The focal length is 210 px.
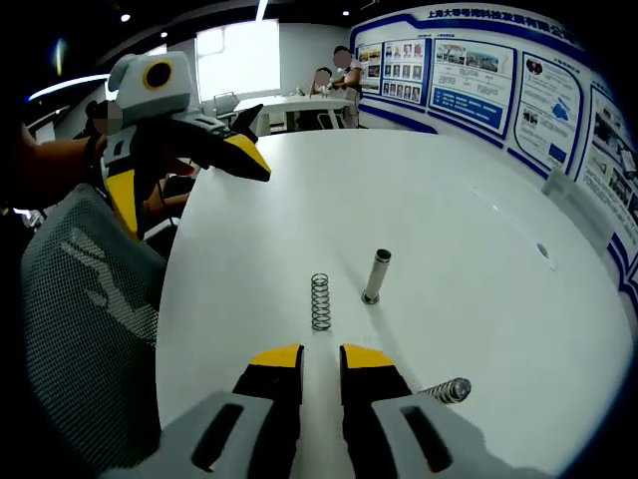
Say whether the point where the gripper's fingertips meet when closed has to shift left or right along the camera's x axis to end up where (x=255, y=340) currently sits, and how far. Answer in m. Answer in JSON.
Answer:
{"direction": "left", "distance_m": 0.059}

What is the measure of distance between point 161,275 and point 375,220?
28.6 centimetres

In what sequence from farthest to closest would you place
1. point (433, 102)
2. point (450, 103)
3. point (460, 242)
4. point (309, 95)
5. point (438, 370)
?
1. point (309, 95)
2. point (433, 102)
3. point (450, 103)
4. point (460, 242)
5. point (438, 370)

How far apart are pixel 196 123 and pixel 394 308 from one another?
23.9 cm

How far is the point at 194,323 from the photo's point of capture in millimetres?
159

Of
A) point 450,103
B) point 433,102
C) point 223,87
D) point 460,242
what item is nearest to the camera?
point 460,242

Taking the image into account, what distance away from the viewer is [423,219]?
0.280m

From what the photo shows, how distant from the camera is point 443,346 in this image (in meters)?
0.147

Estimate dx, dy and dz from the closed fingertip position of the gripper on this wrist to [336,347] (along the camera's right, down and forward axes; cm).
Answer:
(0.7, 1.8, 2.7)

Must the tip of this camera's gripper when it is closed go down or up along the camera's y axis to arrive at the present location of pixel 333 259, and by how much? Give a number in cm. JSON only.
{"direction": "up", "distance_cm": 4.7}

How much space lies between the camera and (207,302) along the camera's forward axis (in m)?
0.177

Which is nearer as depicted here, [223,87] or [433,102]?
[433,102]

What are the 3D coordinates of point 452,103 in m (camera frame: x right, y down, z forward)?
(1.534, -1.701, 1.711)

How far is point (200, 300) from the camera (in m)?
0.177

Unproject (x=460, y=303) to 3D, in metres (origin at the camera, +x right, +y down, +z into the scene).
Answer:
(0.141, 0.059, 0.177)

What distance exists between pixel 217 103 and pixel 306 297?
14.985 ft

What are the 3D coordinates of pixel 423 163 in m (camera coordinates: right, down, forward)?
(0.250, -0.208, 0.454)

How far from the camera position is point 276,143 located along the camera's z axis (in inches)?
21.10

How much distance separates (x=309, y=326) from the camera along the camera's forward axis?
0.166 m

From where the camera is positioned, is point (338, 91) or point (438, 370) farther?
point (338, 91)

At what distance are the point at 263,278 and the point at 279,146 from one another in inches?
17.14

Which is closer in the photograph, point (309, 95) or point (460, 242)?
point (460, 242)

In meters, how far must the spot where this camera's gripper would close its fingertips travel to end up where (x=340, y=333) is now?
0.039

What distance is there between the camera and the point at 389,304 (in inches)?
7.15

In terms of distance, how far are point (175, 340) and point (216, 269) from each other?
0.295 feet

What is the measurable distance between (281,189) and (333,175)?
0.335ft

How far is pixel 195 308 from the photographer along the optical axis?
0.560ft
